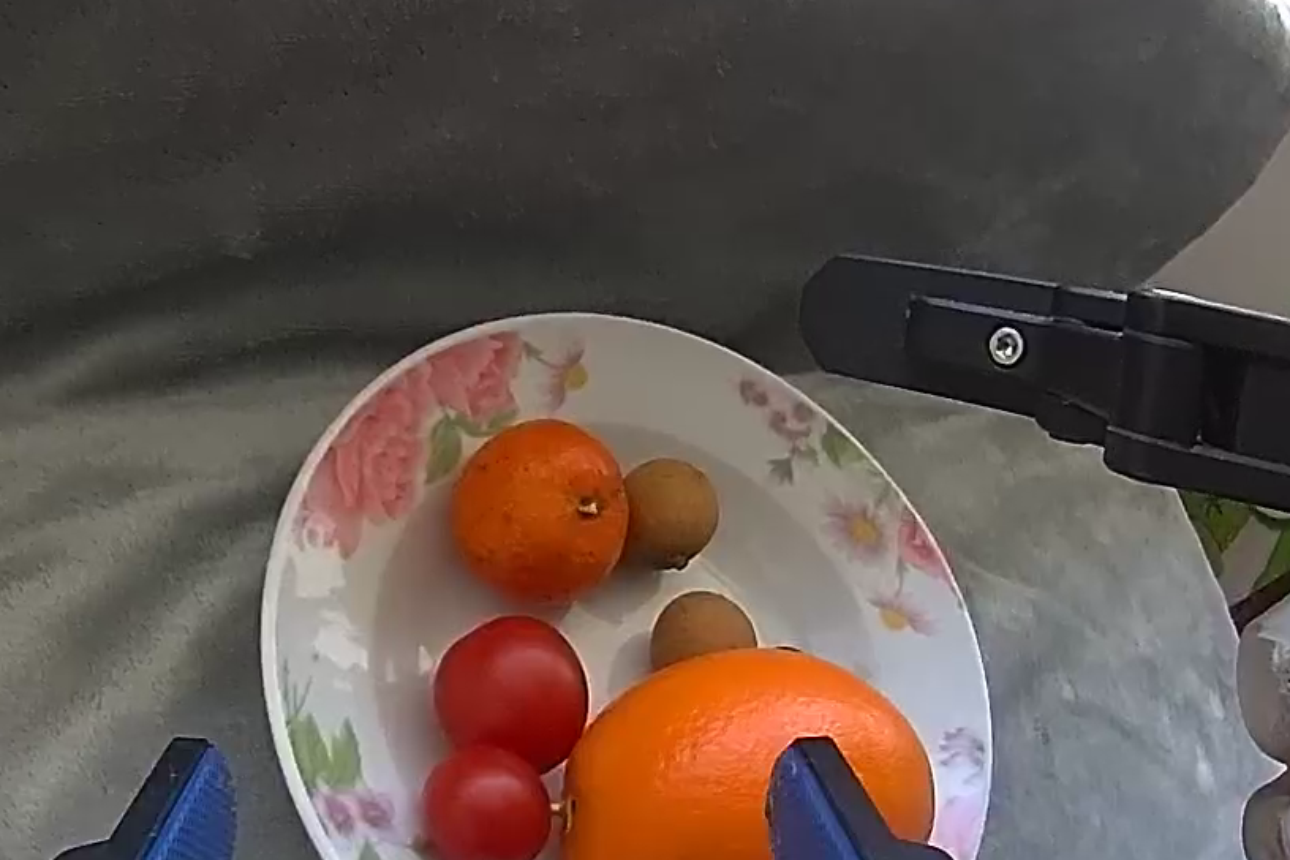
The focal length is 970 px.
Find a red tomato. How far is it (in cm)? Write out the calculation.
Position in the image: (490, 814)
Edge pixels: (424, 813), (550, 813)
Size in pixels = 550 - 424 = 126 px
Physical size ~ 2.4 cm
Distance = focal length * physical size / size in pixels = 970 * 2.4 / 126 = 18.5 cm
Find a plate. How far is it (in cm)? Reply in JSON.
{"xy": [824, 550], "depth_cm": 25.2}
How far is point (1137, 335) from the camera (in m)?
0.092
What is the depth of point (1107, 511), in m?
0.336
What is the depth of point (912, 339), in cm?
13.0
